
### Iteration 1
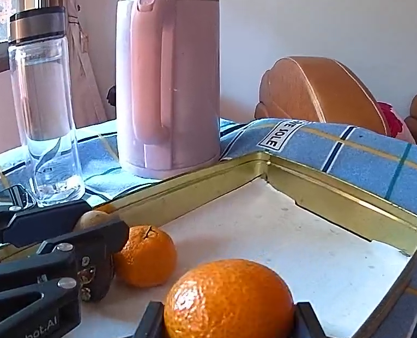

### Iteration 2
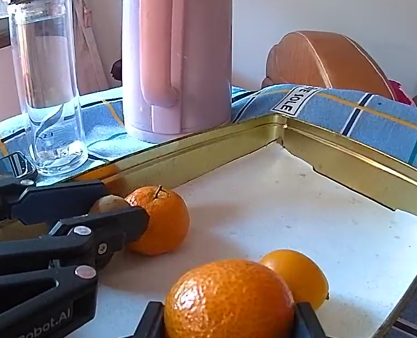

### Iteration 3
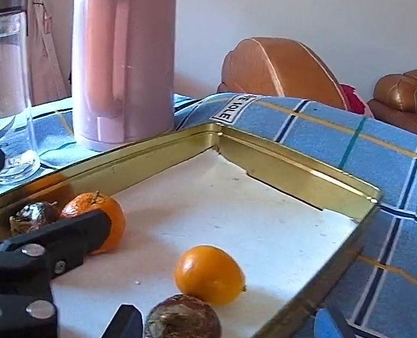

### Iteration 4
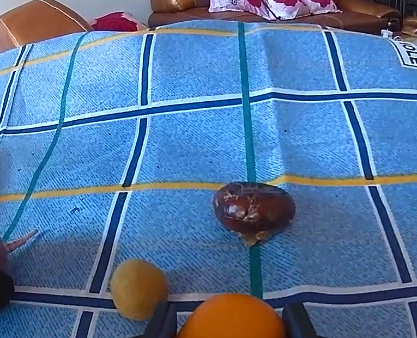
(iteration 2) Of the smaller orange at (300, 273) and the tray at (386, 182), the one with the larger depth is the tray.
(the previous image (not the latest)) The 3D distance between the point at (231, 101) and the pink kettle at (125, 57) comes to 15.5 cm.
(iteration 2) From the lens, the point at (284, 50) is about 156.7 cm away.
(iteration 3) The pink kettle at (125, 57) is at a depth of 33.9 cm.
